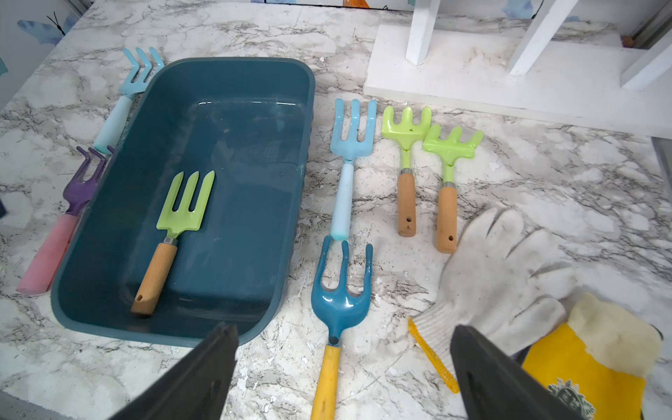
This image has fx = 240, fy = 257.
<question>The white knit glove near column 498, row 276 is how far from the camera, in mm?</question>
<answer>276 mm.</answer>
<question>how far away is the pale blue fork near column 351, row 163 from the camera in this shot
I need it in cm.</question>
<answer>33.6 cm.</answer>
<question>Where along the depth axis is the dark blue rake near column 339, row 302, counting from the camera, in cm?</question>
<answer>27.7 cm.</answer>
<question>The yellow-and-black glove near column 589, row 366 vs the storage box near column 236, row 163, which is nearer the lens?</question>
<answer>The yellow-and-black glove.</answer>
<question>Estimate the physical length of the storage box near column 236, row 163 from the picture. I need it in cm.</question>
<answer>35.4 cm.</answer>
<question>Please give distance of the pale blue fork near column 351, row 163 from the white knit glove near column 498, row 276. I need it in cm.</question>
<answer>22.3 cm.</answer>
